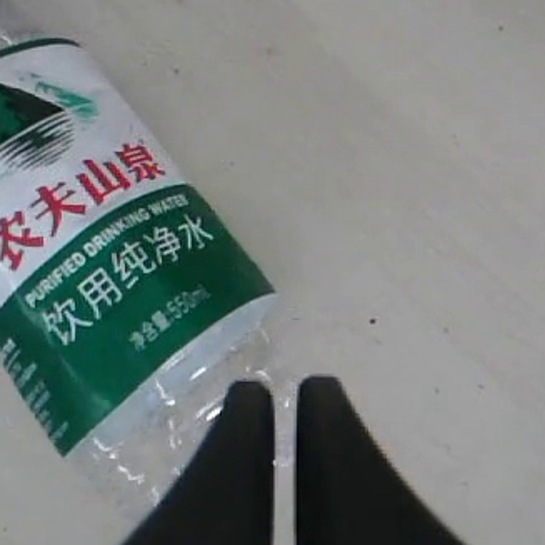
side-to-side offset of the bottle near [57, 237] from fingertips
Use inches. Left 2.0 in
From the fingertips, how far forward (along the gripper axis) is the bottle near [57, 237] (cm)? 7.5 cm
